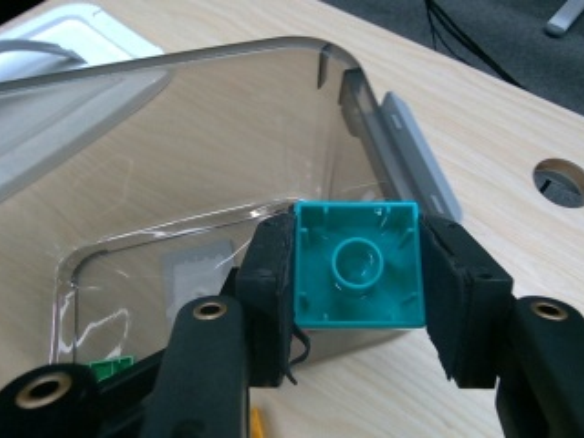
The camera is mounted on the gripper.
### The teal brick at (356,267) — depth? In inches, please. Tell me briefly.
The camera is separated from the teal brick at (356,267) by 3.8 inches.

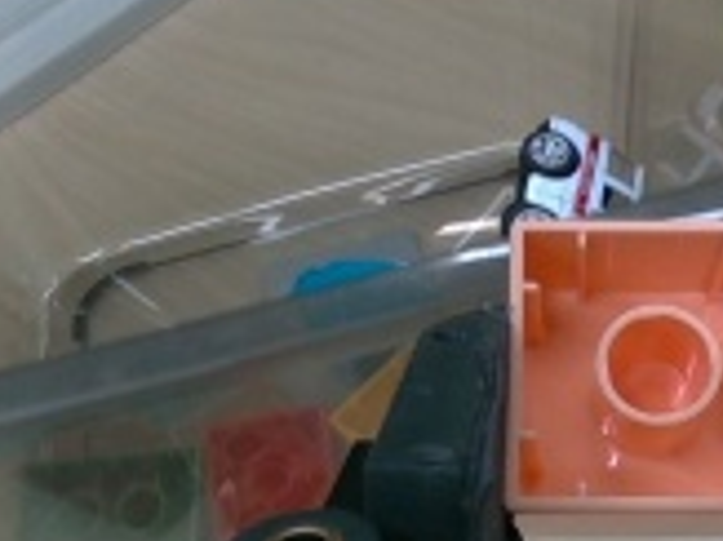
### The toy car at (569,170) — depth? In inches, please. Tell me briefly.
The camera is separated from the toy car at (569,170) by 10.8 inches.

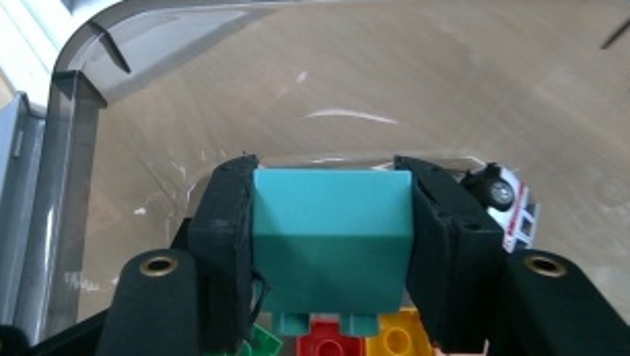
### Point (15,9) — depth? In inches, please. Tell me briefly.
The camera is separated from point (15,9) by 11.8 inches.

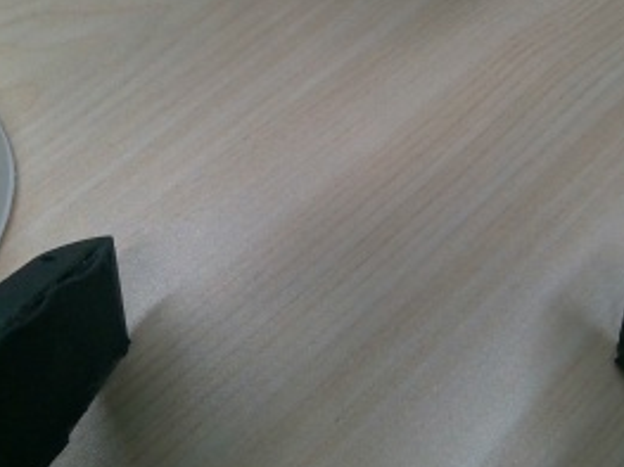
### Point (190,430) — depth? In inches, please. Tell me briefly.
The camera is separated from point (190,430) by 3.7 inches.

